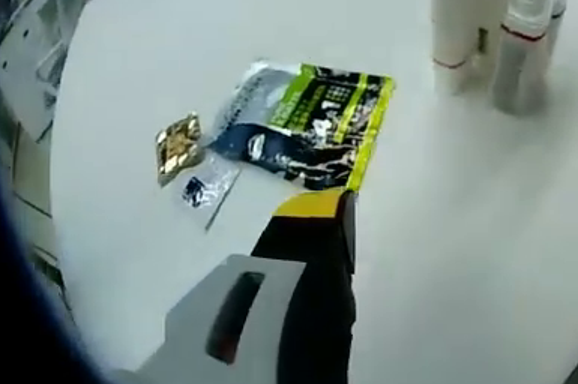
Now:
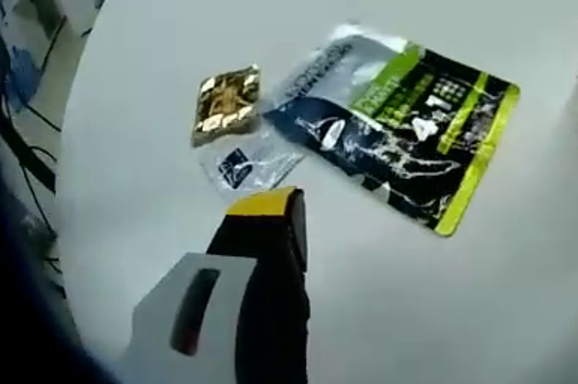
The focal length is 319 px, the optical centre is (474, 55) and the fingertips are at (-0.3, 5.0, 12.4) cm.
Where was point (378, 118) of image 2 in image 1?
[288, 127]
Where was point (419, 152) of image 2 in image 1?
[321, 145]
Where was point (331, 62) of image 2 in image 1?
[248, 94]
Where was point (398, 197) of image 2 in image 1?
[311, 181]
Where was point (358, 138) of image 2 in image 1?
[276, 145]
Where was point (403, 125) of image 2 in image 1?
[306, 127]
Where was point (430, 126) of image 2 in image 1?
[326, 124]
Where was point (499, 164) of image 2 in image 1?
[384, 142]
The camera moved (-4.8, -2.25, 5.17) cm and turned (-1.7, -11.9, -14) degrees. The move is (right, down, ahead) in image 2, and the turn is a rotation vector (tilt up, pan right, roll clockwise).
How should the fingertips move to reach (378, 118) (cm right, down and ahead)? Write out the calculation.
Match in image 1: (288, 127)
Lens distortion: significant, but it mostly cancels in the depth
Corrected for the turn = (288, 127) rotated by (1.7, 11.9, 14) degrees = (359, 76)
Shift in y = 76 - 118 = -42 px
Pixels from centre = 76 - 55 = 21 px
Depth = (focal length * move down - pixels from centre * move ahead) / shift = (319 * (-2.25) - 21 * 5.17) / (-42) = (-717.75 - 108.57) / (-42) = -826.32 / (-42) = 19.7 cm
Right of the camera ~ -6.2 cm
Down from the camera ~ 4.1 cm
From the fingertips = (right, down, depth) - fingertips = (-6.2, 4.1, 19.7) - (-0.3, 5.0, 12.4) = (-5.9, -0.9, 7.3) cm
Would closing now pinch that exact spot? no
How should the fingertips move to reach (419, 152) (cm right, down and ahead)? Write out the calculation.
Match in image 1: (321, 145)
Lens distortion: significant, but it mostly cancels in the depth
Corrected for the turn = (321, 145) rotated by (1.7, 11.9, 14) degrees = (382, 100)
Shift in y = 100 - 152 = -52 px
Pixels from centre = 100 - 55 = 45 px
Depth = (focal length * move down - pixels from centre * move ahead) / shift = (319 * (-2.25) - 45 * 5.17) / (-52) = (-717.75 - 232.65) / (-52) = -950.4 / (-52) = 18.3 cm
Right of the camera ~ -3.3 cm
Down from the camera ~ 5.8 cm
From the fingertips = (right, down, depth) - fingertips = (-3.3, 5.8, 18.3) - (-0.3, 5.0, 12.4) = (-3.0, 0.8, 5.9) cm
Would closing now pinch that exact spot? no
